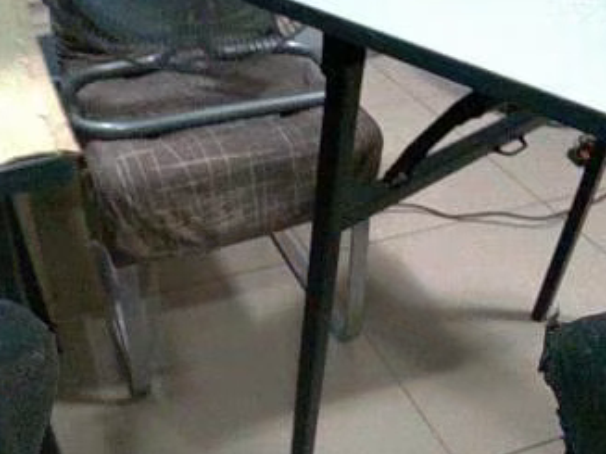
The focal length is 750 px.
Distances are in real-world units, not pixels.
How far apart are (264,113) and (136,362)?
1.350 feet

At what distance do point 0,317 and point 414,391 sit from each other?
1.108m

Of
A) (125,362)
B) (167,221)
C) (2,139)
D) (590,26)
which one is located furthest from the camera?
(125,362)

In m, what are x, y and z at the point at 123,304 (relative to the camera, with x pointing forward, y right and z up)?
(1.036, -0.252, -0.110)

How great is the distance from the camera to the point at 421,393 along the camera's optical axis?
1147 mm

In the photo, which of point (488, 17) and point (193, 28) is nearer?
point (488, 17)

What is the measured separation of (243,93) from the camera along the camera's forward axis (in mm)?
1045

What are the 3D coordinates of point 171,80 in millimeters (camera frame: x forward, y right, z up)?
(1081, -189, 207)

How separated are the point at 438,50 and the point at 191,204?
0.494 m

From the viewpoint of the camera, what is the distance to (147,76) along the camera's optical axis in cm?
109.4

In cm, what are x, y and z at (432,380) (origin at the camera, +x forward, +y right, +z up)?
(116.9, 20.0, -24.0)

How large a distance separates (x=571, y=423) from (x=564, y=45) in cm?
45.1

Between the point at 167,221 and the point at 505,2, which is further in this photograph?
the point at 167,221

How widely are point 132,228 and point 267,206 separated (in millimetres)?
174

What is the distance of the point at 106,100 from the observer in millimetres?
1038

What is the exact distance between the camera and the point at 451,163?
0.813m

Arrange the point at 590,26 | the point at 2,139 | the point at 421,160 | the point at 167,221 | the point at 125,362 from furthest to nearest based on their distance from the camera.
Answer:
the point at 125,362 > the point at 167,221 > the point at 421,160 > the point at 590,26 > the point at 2,139

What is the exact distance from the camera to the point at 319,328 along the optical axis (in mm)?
812

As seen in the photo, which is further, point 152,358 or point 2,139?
point 152,358

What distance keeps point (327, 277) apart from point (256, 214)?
224 millimetres

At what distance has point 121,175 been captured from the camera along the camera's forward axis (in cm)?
90.1

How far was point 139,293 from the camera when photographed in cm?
103.8

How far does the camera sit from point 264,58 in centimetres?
113.6
